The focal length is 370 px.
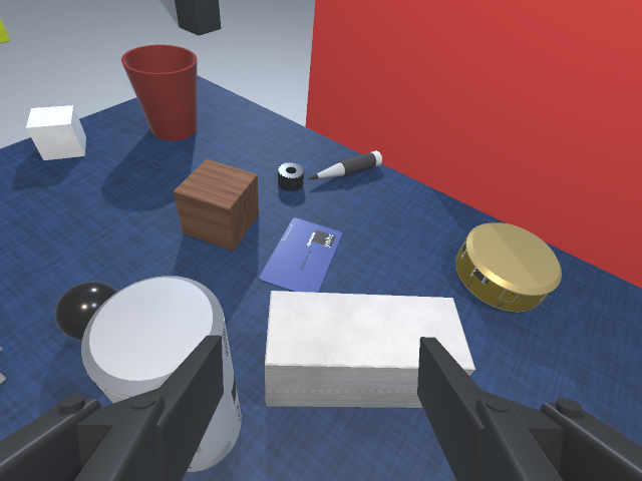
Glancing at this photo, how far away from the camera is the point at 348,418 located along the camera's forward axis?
25.6cm

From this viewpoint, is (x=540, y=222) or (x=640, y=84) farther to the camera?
(x=540, y=222)

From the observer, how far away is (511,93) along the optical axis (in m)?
0.630

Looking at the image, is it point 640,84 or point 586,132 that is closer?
point 640,84

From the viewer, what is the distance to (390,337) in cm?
22.5

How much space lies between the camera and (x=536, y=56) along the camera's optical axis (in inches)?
22.86

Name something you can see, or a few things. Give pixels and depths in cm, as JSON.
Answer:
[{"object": "gear", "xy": [290, 176], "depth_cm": 40.0}, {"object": "card", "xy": [302, 257], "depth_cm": 34.9}, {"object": "ball", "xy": [80, 307], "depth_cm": 24.8}, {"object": "marker", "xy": [351, 165], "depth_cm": 43.0}, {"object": "block", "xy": [354, 348], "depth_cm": 21.8}, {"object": "can", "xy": [156, 345], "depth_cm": 13.9}]

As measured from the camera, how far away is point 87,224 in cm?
35.0

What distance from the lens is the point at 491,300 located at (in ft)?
1.068

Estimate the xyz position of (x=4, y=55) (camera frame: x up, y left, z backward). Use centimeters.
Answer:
(102.5, 175.3, -204.6)

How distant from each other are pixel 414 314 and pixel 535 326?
0.512 ft

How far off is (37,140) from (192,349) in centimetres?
38.1

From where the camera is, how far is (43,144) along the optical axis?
1.291 feet

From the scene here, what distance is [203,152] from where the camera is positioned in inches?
17.49

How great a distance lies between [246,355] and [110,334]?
15.0 centimetres

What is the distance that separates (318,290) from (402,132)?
571 mm

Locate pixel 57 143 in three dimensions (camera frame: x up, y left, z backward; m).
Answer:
(0.104, 0.284, -0.398)
